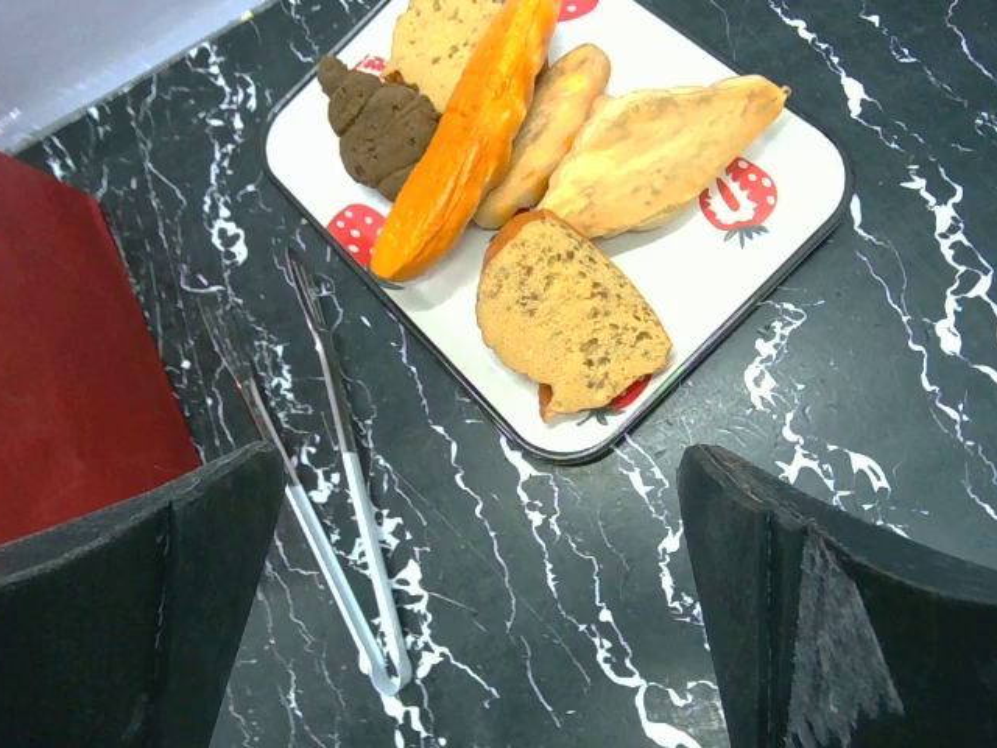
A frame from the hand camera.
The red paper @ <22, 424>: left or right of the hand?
Left.

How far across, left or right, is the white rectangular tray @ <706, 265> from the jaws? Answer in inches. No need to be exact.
5 in right.

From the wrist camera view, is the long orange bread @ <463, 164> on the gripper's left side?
Yes.

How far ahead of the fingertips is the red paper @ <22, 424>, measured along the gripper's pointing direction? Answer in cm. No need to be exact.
12 cm.

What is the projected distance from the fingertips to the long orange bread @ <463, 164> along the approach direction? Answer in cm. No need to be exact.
26 cm.

